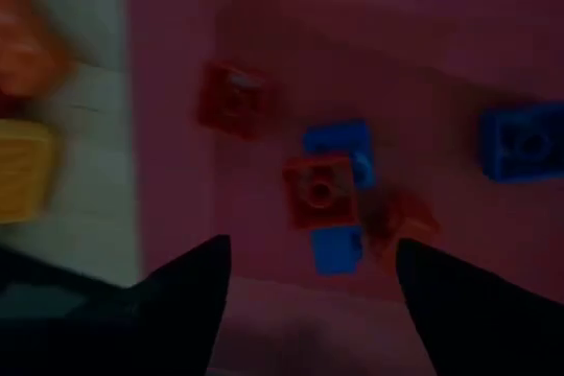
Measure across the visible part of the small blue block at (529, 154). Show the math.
Real size ≈ 3.4 cm
Edges: (529, 107), (529, 181)
Size in the image = 181 − 107 = 74 px
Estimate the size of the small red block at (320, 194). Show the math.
Real size ≈ 3.3 cm
Edges: (316, 157), (324, 226)
Size in the image = √((324 − 316)² + (226 − 157)²) = 69 px
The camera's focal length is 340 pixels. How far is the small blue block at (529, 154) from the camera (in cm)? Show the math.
Depth = focal length × real size ÷ size in the image = 340 × 3.4 ÷ 74 = 15.6 cm
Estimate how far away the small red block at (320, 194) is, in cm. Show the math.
Depth = focal length × real size ÷ size in the image = 340 × 3.3 ÷ 69 = 16.3 cm
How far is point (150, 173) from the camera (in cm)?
21.1
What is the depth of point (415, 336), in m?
0.224
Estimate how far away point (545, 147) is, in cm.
15.5
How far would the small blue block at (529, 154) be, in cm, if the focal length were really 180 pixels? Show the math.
Depth = focal length × real size ÷ size in the image = 180 × 3.4 ÷ 74 = 8.3 cm
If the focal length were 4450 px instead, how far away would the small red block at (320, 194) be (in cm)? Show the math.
Depth = focal length × real size ÷ size in the image = 4450 × 3.3 ÷ 69 = 212.8 cm
